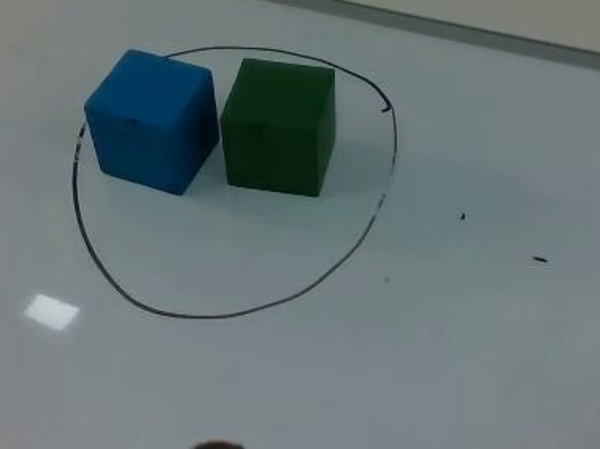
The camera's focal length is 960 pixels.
nearer to lens (the point at 392,135 / the green cube at 281,122) - The green cube at 281,122
distant one of the blue cube at 153,119, the point at 586,19 - The point at 586,19
depth reading for the point at 167,207 - 50.9 cm
proximity winner the point at 334,424 vs the point at 5,186 - The point at 334,424
Euclidean distance the blue cube at 153,119 to the green cube at 281,122 - 6.4 cm
the point at 205,273 depth (from camera) - 47.8 cm
range to the point at 303,337 - 45.1 cm
